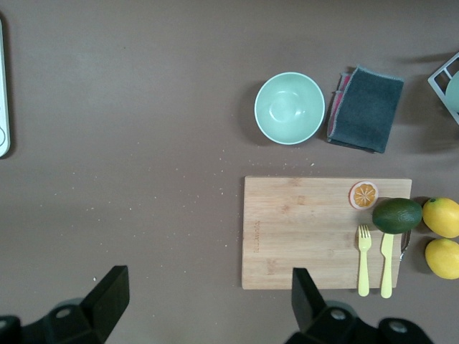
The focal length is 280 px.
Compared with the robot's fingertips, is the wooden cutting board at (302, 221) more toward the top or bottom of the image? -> The wooden cutting board at (302, 221) is nearer the top of the image than the robot's fingertips.
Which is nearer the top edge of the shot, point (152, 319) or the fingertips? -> The fingertips are nearer the top of the shot than point (152, 319).
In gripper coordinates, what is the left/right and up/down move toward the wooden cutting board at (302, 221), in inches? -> Move 6.0in right and 3.1in down.
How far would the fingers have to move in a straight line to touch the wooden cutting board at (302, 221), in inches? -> It measures 16.2in.
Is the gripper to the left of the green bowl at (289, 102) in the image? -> yes
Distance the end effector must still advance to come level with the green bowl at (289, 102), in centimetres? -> Still 35.5cm.
